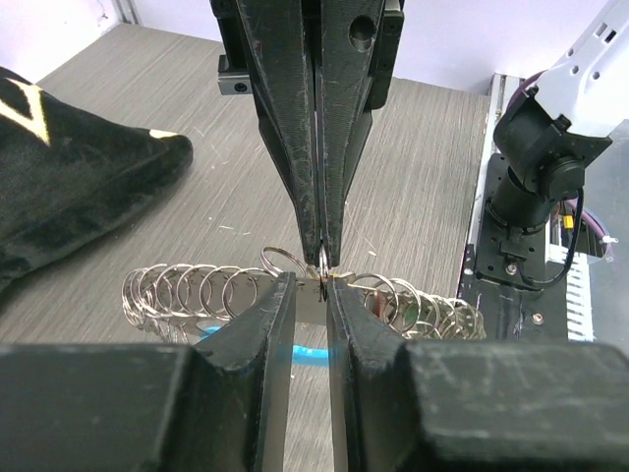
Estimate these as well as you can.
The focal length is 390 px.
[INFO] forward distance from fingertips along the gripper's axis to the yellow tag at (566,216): 9.0 inches.
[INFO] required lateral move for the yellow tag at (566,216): Right.
